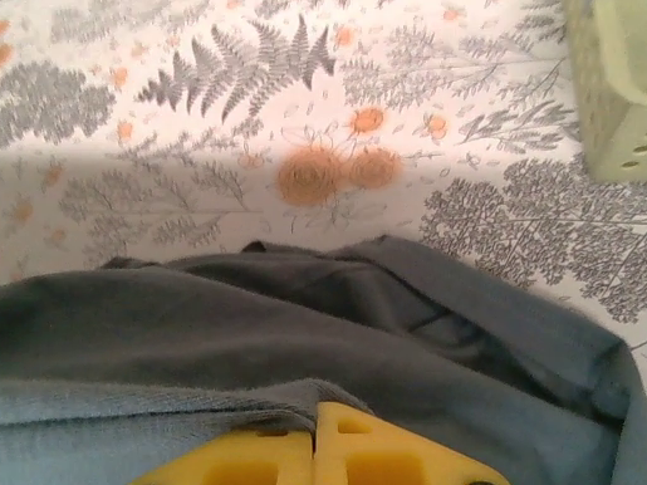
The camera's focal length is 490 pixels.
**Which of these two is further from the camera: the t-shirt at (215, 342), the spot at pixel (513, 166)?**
The spot at pixel (513, 166), by depth.

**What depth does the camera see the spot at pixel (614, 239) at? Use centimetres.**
The depth is 27.1cm.

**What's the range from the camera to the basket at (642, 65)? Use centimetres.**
Somewhere near 30.6cm.

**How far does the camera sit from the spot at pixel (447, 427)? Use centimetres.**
It's 22.0cm away.

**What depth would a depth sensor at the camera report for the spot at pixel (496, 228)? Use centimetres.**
Roughly 28.5cm from the viewpoint.

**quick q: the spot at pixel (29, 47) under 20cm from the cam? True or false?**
False

